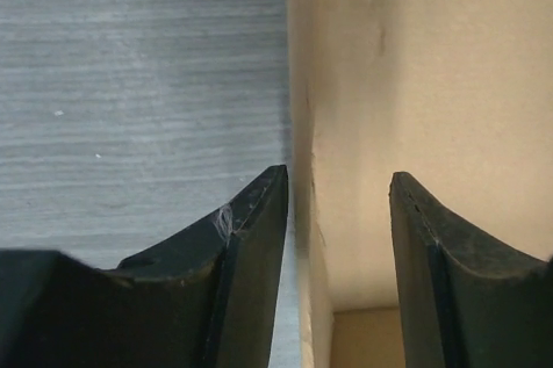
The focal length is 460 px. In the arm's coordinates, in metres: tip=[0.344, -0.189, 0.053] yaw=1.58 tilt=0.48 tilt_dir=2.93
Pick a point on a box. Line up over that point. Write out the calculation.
Box: at (501, 0)
Spot straight below the gripper: (324, 122)
Error right in the image ≈ 0.067 m
Error up in the image ≈ 0.048 m
Image right, in the arm's axes = (cos(yaw), sin(yaw)) = (cos(1.58), sin(1.58)) = (-0.009, 1.000)
Image up, in the arm's axes = (-sin(yaw), cos(yaw)) = (-1.000, -0.009)
Move = error right × image right + error up × image up = 0.067 × (-0.009, 1.000) + 0.048 × (-1.000, -0.009) = (-0.049, 0.067) m
Goal = tip + move = (0.344, -0.189) + (-0.049, 0.067) = (0.295, -0.122) m
Length of the move = √((-0.049)² + 0.067²) = 0.083 m
Lined up before moving (within 0.02 m)? 0.083 ≥ 0.02, so no
